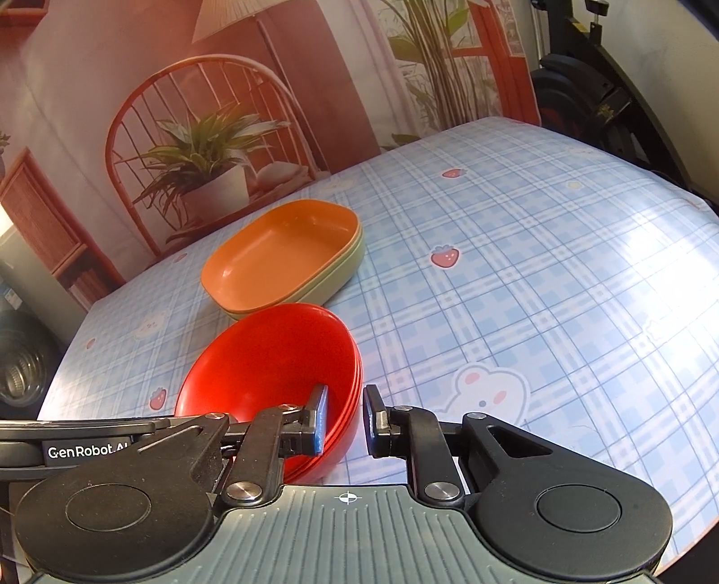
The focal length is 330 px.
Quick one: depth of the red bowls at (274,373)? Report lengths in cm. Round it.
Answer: about 19 cm
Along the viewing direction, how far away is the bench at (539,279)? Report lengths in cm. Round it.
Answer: about 22 cm
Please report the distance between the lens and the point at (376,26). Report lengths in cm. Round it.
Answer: about 45 cm
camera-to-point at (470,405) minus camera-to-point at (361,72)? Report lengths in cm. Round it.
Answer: about -33 cm
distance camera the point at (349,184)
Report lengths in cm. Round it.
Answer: about 46 cm
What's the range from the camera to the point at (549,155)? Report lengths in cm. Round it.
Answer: about 33 cm
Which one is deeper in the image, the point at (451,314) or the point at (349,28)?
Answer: the point at (349,28)
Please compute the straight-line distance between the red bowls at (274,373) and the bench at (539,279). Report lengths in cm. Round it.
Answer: about 20 cm
